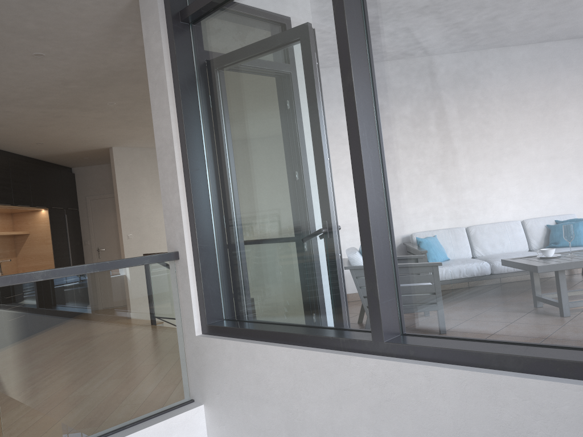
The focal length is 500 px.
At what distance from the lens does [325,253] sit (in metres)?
2.41

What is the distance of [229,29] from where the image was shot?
2785 mm

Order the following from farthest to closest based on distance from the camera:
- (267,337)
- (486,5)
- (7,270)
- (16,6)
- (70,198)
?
(70,198), (7,270), (16,6), (267,337), (486,5)

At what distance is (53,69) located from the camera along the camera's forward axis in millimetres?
4236

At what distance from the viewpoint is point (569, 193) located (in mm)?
1657

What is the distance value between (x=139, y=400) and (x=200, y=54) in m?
2.00

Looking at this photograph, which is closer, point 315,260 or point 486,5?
point 486,5

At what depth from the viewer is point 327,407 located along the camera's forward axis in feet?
7.39

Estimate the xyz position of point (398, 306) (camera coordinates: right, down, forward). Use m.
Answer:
(0.46, 0.38, 2.15)

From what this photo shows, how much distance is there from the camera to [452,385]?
182 cm

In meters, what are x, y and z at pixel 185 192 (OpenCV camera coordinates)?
(-0.63, -0.15, 2.97)

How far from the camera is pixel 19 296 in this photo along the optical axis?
2.39 metres

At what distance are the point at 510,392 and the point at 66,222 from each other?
28.2 feet

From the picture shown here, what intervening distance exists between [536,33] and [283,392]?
186 cm

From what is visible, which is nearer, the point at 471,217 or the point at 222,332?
the point at 471,217

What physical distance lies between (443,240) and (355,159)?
1.58ft

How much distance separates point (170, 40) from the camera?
2.97 meters

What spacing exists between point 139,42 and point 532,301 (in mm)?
3345

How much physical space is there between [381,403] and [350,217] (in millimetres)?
798

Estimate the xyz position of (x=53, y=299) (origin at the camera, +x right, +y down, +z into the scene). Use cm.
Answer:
(-118, 40, 249)

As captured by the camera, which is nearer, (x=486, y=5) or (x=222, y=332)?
(x=486, y=5)

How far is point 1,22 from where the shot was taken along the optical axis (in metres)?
3.28

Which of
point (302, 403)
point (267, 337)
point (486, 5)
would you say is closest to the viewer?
point (486, 5)
